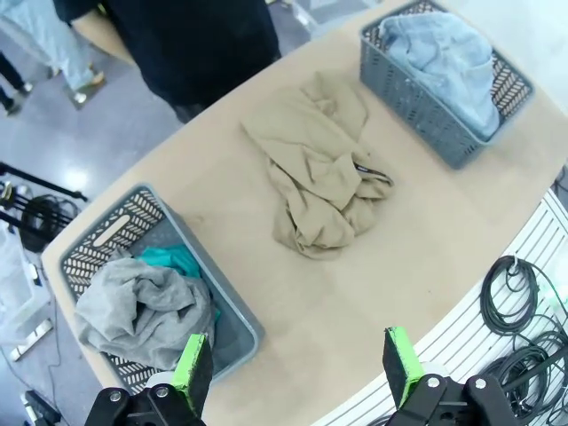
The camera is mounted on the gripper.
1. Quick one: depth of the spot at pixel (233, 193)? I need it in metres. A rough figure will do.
I'd say 0.56 metres.
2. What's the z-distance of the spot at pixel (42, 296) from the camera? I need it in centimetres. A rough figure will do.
Roughly 131 centimetres.
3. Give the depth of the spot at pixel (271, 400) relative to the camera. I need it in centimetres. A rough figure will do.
Estimated at 48 centimetres.
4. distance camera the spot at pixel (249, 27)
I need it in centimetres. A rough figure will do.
Estimated at 61 centimetres.
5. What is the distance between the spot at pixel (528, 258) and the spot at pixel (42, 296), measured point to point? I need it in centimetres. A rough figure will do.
approx 198 centimetres
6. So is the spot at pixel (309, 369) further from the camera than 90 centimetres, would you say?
no
